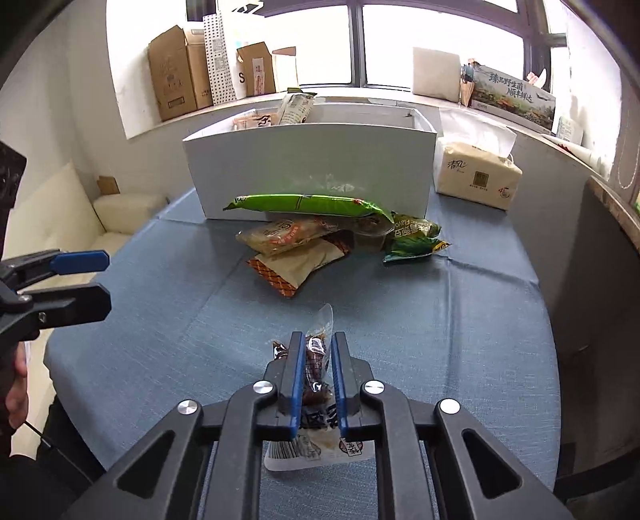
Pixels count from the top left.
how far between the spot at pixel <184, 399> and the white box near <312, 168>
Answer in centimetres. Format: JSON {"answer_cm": 23.7}
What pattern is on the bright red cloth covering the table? The cloth on the table isn't red; it's a plain greyish blue.
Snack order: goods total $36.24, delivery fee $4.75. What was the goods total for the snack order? The goods total was $36.24.
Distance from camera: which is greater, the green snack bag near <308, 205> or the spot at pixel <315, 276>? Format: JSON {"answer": "spot at pixel <315, 276>"}
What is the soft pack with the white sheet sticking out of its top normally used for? It holds tissues, which people pull out for wiping hands, faces or small spills.
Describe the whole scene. A table covered with a blue cloth stands by a curved window ledge, with an open white box, a pack of tissues and several packaged snacks on it. Black gripper jaws reach in from the bottom around a clear packet, and part of another gripper shows on the left. Boxes and other items sit along the ledge, and there is a cream-coloured seat on the left.
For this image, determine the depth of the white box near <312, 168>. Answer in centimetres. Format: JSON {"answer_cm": 23.2}
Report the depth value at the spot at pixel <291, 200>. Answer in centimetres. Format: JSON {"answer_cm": 19.5}
